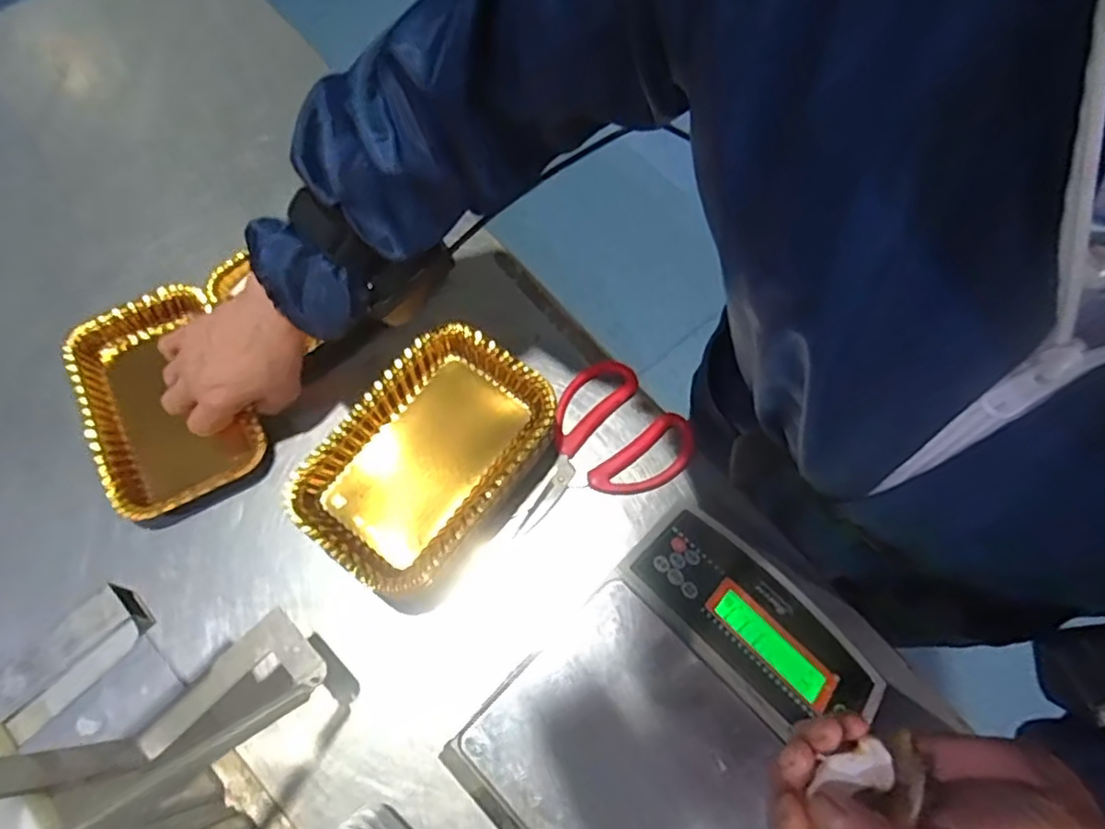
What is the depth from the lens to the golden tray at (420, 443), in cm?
49.8
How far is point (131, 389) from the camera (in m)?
0.532
